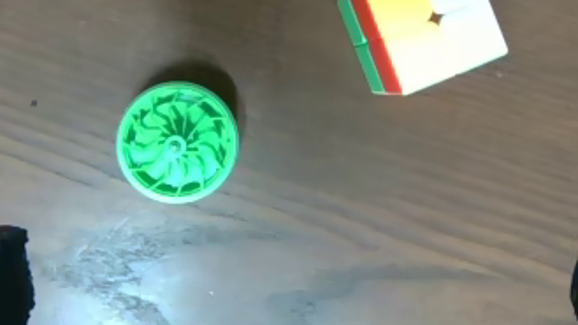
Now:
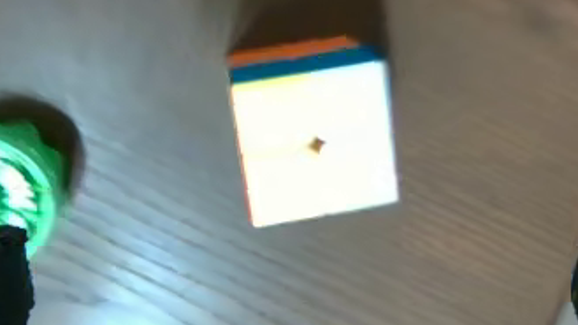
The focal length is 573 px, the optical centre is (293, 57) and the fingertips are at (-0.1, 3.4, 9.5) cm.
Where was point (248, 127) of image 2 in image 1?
[381, 12]
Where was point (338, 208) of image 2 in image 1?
[466, 68]
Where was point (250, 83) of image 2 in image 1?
out of view
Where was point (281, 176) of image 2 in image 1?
[415, 48]
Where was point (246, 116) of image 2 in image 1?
[377, 4]
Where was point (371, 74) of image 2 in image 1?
out of view
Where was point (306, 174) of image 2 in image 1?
[434, 42]
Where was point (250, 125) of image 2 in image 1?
[382, 11]
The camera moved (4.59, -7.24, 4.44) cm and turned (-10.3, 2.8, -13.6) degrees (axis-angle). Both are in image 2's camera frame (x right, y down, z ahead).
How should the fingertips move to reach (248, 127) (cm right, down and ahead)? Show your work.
Same point in image 1: (381, 12)
Lens distortion: small
Without the rotation = (381, 12) rotated by (10.3, -2.8, 13.6) degrees = (375, -73)
Disparity in y = -73 - 127 = -200 px
Pixels from centre = -73 - 57 = -130 px
Depth = (focal length · move down - pixels from centre · move ahead) / disparity = (573 · (-7.24) - (-130) · 4.44) / (-200) = (-4148.52 - (-577.2)) / (-200) = -3571.32 / (-200) = 17.9 cm
Right of the camera = (x - centre x) · depth / focal length = (248 - 293) · 17.9 / 573 = -1.4 cm
Down from the camera = (y - centre y) · depth / focal length = (127 - 57) · 17.9 / 573 = 2.2 cm
Offset = (right, down, depth) - fingertips = (-1.4, 2.2, 17.9) - (-0.1, 3.4, 9.5) = (-1.3, -1.2, 8.4) cm
Would the fingertips close on that exact spot? no
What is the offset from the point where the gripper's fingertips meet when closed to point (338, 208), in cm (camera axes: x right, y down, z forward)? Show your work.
Same point in image 1: (466, 68)
Lens distortion: small
Without the rotation = (466, 68) rotated by (10.3, -2.8, 13.6) degrees = (442, 3)
Disparity in y = 3 - 208 = -205 px
Pixels from centre = 3 - 57 = -54 px
Depth = (focal length · move down - pixels from centre · move ahead) / disparity = (573 · (-7.24) - (-54) · 4.44) / (-205) = (-4148.52 - (-239.76)) / (-205) = -3908.76 / (-205) = 19.1 cm
Right of the camera = (x - centre x) · depth / focal length = (338 - 293) · 19.1 / 573 = 1.5 cm
Down from the camera = (y - centre y) · depth / focal length = (208 - 57) · 19.1 / 573 = 5.0 cm
Offset = (right, down, depth) - fingertips = (1.5, 5.0, 19.1) - (-0.1, 3.4, 9.5) = (1.6, 1.6, 9.6) cm
Would the fingertips close on that exact spot? no
